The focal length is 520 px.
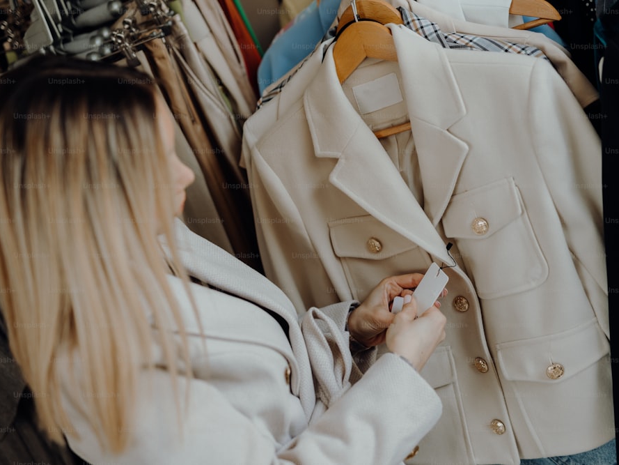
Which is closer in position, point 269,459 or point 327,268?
point 269,459

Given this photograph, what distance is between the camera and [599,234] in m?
0.93

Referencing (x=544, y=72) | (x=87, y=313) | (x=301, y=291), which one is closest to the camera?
(x=87, y=313)

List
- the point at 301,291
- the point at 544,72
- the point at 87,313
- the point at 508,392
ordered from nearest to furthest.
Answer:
the point at 87,313 → the point at 544,72 → the point at 508,392 → the point at 301,291

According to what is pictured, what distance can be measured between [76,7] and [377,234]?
0.91m

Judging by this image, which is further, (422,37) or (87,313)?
(422,37)

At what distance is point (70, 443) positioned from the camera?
0.79m

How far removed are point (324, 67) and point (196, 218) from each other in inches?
19.8

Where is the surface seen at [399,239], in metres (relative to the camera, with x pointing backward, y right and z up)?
(-1.05, 0.18, -0.01)

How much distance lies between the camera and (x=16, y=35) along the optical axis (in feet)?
4.10

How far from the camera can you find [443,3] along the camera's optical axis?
1.03 metres

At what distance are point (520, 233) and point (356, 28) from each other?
49 centimetres

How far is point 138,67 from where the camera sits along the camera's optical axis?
3.81 feet

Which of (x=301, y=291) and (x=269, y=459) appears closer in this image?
(x=269, y=459)

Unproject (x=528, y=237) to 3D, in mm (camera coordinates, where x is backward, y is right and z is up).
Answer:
(-948, 403, -9)

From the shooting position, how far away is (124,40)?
113cm

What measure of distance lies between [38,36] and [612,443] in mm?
1500

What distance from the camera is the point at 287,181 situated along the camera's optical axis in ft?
3.63

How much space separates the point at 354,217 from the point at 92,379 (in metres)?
0.60

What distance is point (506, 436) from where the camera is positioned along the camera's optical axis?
106 cm

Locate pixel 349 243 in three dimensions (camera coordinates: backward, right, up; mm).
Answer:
(-1106, 85, -24)

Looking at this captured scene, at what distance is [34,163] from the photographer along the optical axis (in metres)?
0.66

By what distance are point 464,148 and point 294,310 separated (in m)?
0.44
